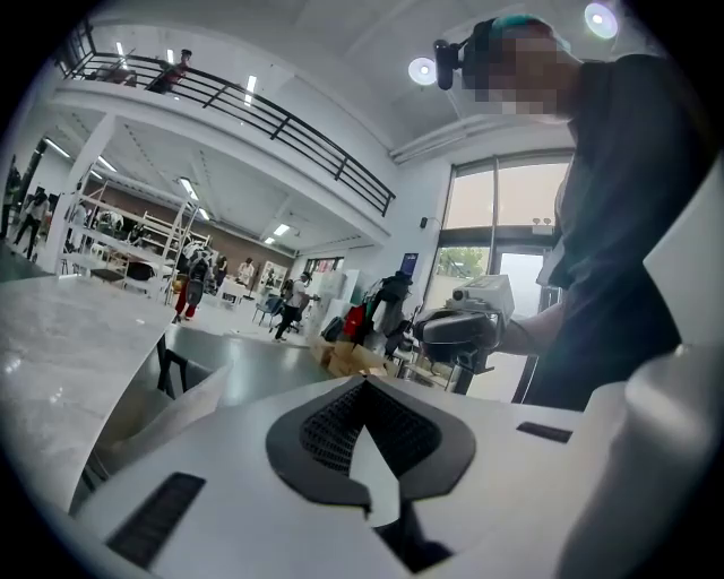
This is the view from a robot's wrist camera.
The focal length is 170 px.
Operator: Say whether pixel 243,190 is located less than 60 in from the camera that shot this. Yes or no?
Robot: no
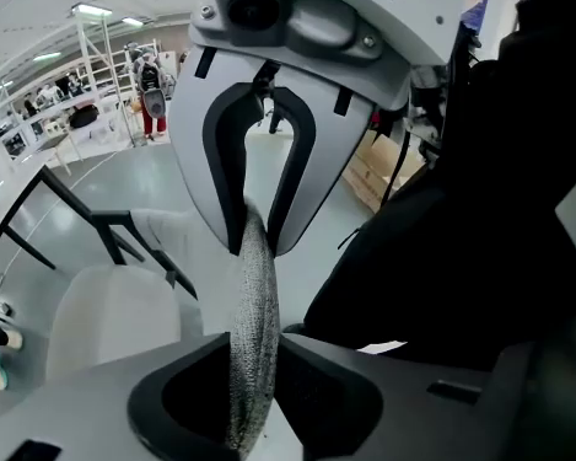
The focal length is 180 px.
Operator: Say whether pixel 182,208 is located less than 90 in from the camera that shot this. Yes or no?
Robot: yes
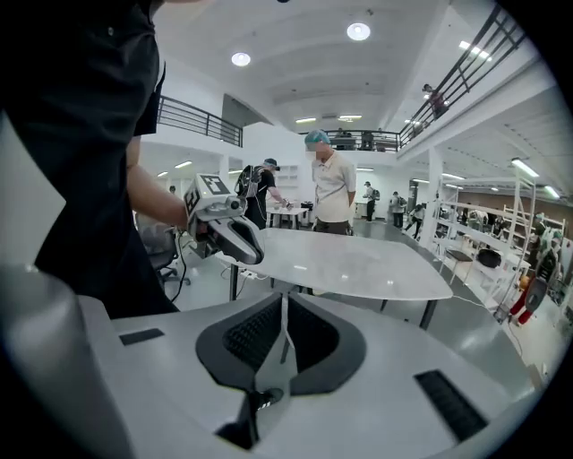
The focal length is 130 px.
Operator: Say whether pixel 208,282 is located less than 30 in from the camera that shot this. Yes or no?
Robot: no
